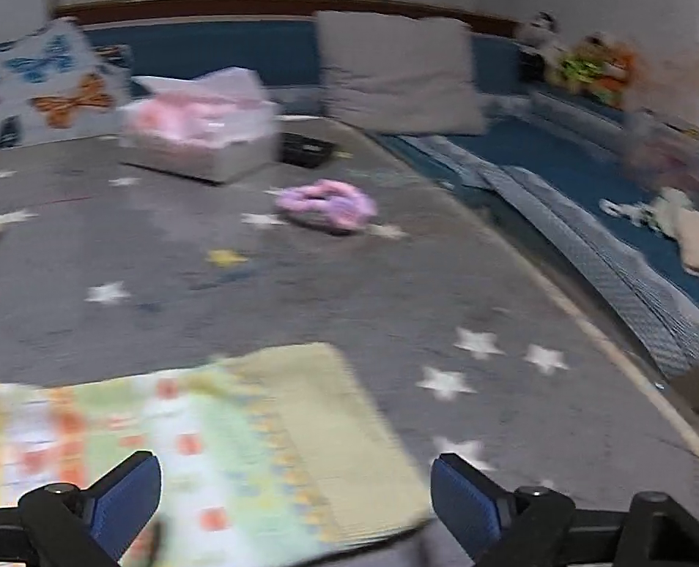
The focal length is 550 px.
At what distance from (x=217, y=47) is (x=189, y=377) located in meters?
1.782

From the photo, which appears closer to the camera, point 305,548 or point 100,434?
point 305,548

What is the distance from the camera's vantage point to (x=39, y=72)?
134.0 cm

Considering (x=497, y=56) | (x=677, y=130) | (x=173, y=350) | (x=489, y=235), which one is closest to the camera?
(x=173, y=350)

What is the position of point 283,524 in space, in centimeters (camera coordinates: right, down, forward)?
(-2.1, 8.0, 16.8)

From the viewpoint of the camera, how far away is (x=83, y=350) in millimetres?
240

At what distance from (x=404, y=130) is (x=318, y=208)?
62.55 inches

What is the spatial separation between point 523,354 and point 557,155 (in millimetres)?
1704

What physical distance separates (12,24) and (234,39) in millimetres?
827

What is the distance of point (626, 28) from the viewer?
176.9cm

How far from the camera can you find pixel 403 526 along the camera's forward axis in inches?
6.63

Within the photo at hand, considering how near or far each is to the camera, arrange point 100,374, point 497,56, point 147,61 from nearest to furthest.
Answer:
point 100,374, point 147,61, point 497,56

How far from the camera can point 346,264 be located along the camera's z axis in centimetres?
33.6

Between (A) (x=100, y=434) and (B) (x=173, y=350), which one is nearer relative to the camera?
(A) (x=100, y=434)

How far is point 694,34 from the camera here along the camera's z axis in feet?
4.831

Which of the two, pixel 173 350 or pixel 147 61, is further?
pixel 147 61

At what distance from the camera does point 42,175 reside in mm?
446

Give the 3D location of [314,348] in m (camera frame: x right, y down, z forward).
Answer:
(-0.015, 0.028, 0.237)

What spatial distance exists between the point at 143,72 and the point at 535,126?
4.985 ft

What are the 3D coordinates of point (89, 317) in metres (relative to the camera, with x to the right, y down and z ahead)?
(-0.136, 0.016, 0.264)

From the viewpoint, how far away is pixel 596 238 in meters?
1.240

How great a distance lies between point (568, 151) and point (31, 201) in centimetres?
182.8

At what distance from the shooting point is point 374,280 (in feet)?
1.056
